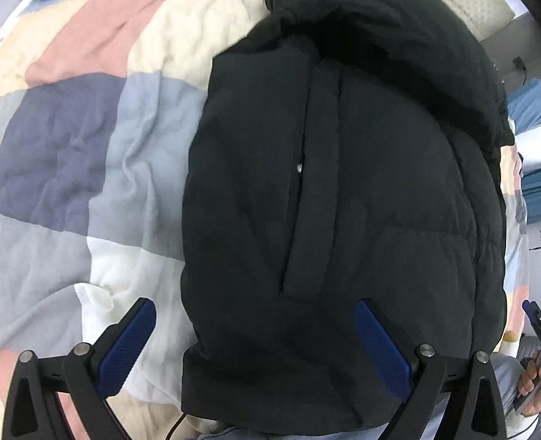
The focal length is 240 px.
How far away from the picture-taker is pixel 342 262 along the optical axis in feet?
0.45

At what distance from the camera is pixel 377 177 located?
151 mm

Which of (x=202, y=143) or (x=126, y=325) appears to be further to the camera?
(x=202, y=143)

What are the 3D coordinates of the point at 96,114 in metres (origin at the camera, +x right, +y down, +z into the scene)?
(-0.150, -0.096, 0.149)

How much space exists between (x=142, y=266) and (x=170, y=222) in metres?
0.04

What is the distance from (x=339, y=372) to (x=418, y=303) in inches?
2.89

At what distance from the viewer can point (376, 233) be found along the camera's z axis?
14.1cm

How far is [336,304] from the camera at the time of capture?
132mm

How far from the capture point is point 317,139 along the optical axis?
6.15 inches

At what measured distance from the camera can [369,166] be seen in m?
0.15

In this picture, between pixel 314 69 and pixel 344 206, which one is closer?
pixel 344 206

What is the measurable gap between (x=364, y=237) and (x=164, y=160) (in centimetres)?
15.5

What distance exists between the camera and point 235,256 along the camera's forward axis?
0.13 meters

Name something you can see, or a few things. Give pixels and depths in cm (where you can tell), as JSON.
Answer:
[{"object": "black puffer jacket", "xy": [352, 210], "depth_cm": 14.3}, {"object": "patchwork quilt", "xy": [59, 163], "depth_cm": 14.2}, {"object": "cream cushion", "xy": [477, 3]}]

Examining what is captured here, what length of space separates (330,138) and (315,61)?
0.09 metres

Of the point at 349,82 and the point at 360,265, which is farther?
the point at 349,82

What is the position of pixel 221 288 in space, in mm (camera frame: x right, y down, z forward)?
(-27, 38, 125)

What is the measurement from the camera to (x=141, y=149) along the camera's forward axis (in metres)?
0.16
